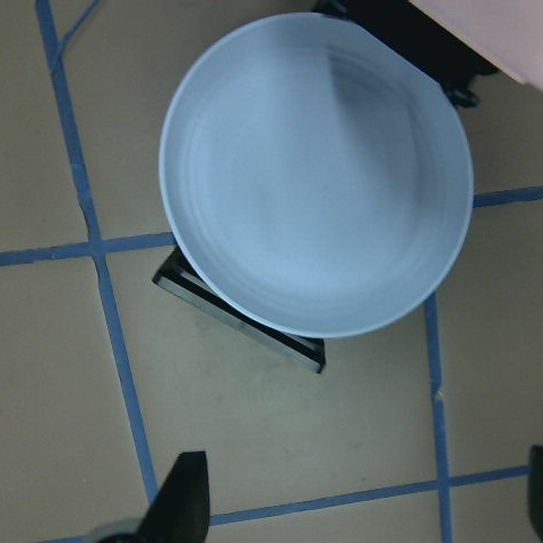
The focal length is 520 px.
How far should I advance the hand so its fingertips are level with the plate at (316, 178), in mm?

216 mm.

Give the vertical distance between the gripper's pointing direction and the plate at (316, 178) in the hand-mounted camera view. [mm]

100 mm up.

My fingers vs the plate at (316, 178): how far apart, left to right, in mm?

19 mm left.

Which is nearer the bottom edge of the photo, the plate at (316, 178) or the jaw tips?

The jaw tips.

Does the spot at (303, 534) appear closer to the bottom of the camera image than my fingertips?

Yes.

